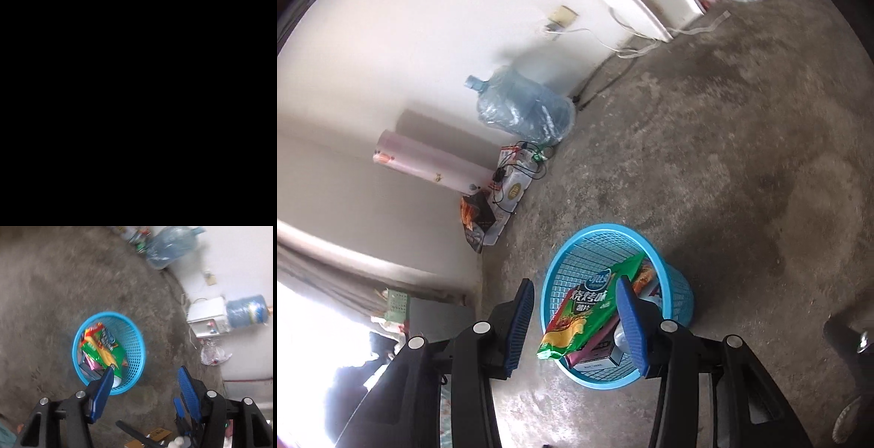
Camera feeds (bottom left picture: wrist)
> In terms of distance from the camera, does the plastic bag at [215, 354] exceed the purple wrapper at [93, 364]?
yes
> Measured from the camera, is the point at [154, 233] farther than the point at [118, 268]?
yes
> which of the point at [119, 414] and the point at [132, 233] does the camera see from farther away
the point at [132, 233]
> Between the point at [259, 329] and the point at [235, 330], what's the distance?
29.2 cm
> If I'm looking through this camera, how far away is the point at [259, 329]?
92.8 cm
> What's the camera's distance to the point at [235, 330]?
111.8 cm
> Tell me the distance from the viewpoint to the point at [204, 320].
103.0 cm
